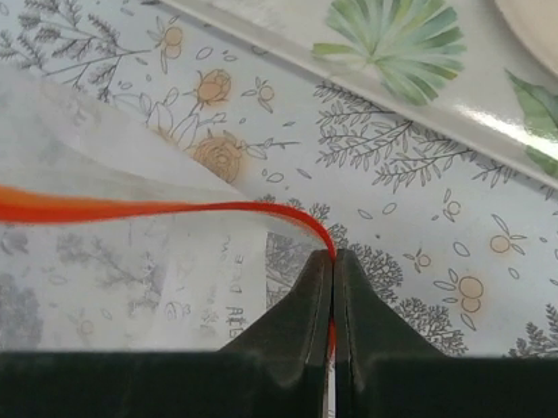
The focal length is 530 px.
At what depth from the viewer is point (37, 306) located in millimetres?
311

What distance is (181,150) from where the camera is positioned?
287mm

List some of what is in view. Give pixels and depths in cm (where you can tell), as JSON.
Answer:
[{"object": "zipper", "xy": [110, 203]}, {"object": "bag", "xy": [29, 122], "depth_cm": 31.7}]

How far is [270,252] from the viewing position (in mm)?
266

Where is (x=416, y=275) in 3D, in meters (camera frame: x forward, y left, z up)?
(0.246, -0.065, -0.031)

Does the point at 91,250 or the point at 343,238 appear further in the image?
the point at 91,250

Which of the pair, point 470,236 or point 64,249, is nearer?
point 470,236

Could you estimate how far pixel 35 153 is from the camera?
1.036ft

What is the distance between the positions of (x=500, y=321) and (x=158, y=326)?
0.17 m

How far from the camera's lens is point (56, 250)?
0.31 m

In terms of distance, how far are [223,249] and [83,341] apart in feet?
0.32

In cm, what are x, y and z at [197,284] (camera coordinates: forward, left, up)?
(27.8, 4.1, -3.8)

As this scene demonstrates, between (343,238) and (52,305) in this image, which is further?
(52,305)

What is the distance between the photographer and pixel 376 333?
0.09 meters

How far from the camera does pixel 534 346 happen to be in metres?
0.23

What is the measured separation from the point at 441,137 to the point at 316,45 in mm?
76

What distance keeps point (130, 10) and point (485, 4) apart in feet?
0.63

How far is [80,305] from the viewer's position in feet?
0.99
